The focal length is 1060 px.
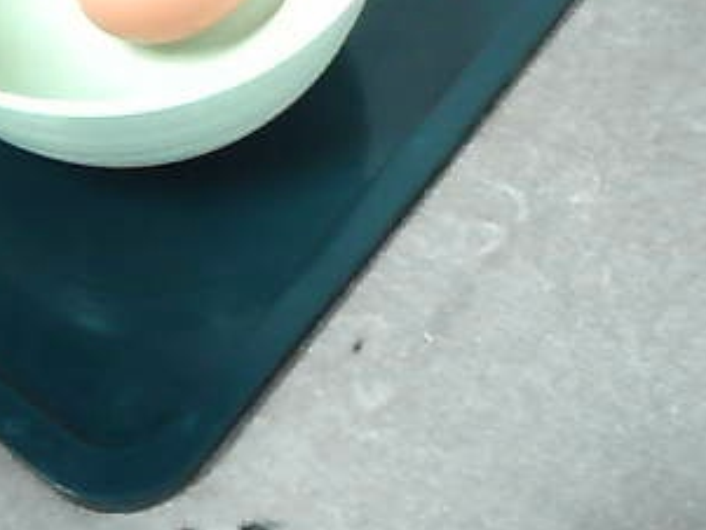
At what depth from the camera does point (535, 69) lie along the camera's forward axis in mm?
312

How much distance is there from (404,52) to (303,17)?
0.110 feet

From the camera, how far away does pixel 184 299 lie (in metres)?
0.270

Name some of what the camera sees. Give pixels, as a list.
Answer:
- green bowl (36, 80)

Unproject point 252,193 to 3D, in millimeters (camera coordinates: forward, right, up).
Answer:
(287, -27, 19)

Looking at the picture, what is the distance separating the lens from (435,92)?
30.3 centimetres

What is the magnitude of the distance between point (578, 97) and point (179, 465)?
5.98 inches

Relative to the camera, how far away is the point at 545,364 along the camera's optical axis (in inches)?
10.60

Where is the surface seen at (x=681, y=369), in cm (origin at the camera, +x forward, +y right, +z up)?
(27.0, 7.9, -2.6)

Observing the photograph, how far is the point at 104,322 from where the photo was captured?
267 mm

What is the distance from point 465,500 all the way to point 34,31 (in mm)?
173

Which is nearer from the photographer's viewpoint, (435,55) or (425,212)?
(425,212)

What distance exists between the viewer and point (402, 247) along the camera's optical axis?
0.930 feet

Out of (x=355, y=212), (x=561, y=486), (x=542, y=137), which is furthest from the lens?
(x=542, y=137)

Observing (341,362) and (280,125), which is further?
(280,125)

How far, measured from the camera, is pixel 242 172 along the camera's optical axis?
0.951 ft

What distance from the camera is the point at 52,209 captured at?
283 millimetres

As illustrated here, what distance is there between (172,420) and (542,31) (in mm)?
151
